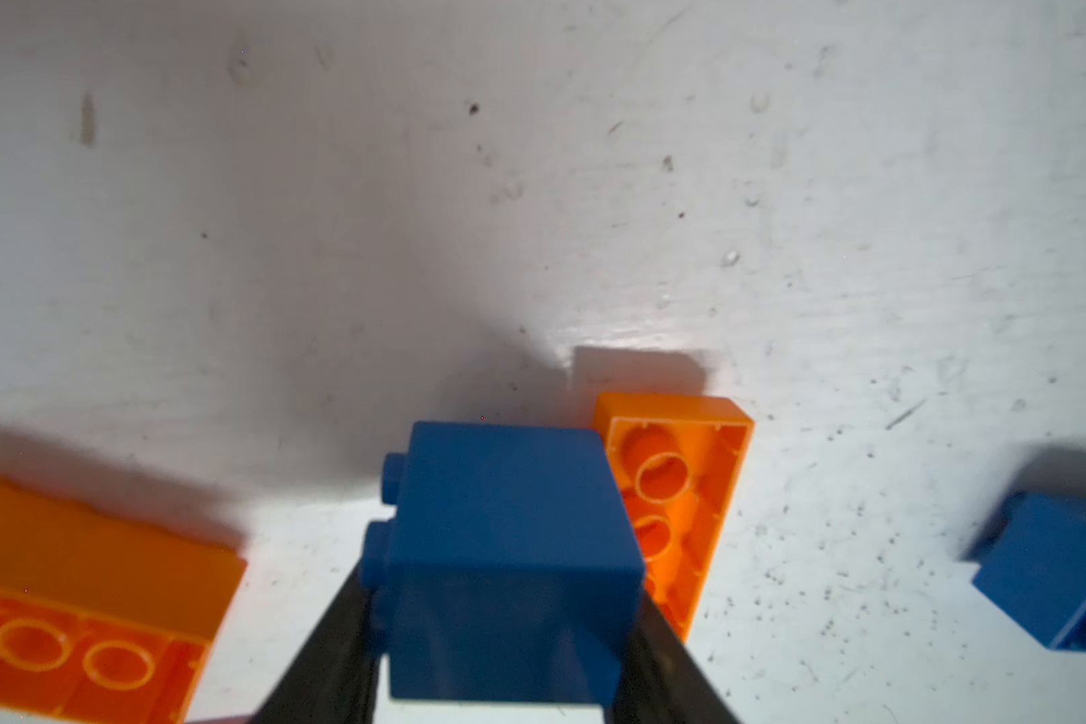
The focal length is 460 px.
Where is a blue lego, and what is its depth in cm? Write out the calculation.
Location: (501, 569)
Edge pixels: (362, 558), (644, 568)
Apparent size = √((644 - 362)² + (568 - 558)²) = 282 px
Physical size ≈ 4.7 cm
Distance = focal length × physical size / apparent size = 460 × 4.7 / 282 = 7.7 cm
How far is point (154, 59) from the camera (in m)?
0.077
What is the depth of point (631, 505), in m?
0.103
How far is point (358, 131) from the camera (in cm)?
8.3
